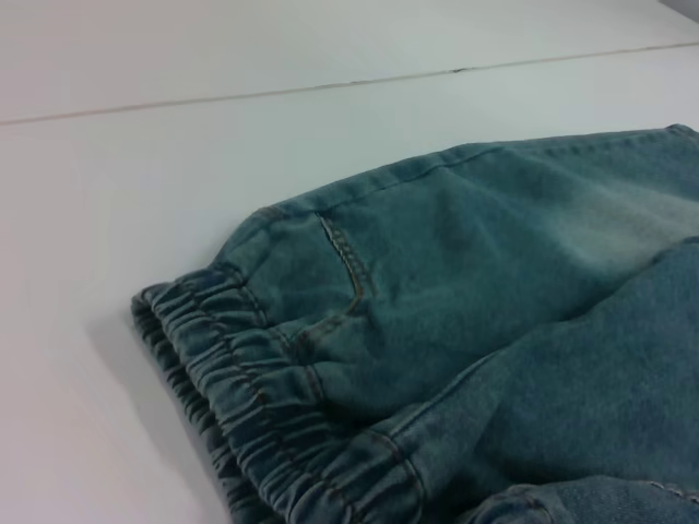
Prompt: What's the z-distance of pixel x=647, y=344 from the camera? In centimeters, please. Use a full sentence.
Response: The distance from the camera to pixel x=647, y=344 is 32.3 cm.

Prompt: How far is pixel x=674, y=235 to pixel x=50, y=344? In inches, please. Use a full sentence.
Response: The straight-line distance between pixel x=674, y=235 and pixel x=50, y=344 is 14.6 in.

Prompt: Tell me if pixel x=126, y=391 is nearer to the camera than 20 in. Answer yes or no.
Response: yes

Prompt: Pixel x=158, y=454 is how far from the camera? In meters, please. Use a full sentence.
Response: The z-distance from the camera to pixel x=158, y=454 is 0.256 m.

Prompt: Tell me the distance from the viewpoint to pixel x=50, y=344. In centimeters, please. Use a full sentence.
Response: From the viewpoint of this photo, pixel x=50, y=344 is 27.3 cm away.

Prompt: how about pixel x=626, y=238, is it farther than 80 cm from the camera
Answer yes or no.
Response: no

